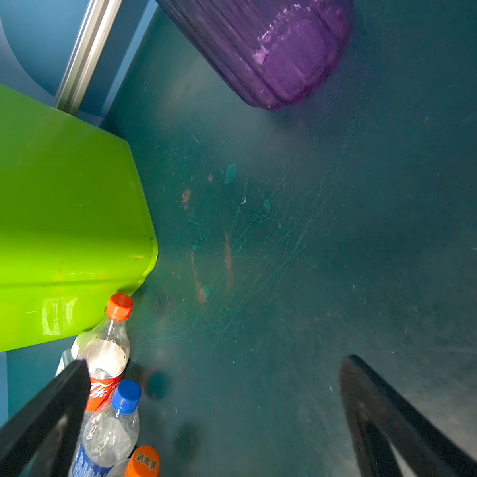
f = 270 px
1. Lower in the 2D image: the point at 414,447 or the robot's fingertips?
the point at 414,447
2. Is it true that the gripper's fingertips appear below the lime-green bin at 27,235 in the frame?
yes
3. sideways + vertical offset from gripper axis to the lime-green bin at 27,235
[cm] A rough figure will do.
left: 16 and down: 3
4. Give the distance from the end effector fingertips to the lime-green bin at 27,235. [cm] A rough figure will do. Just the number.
22
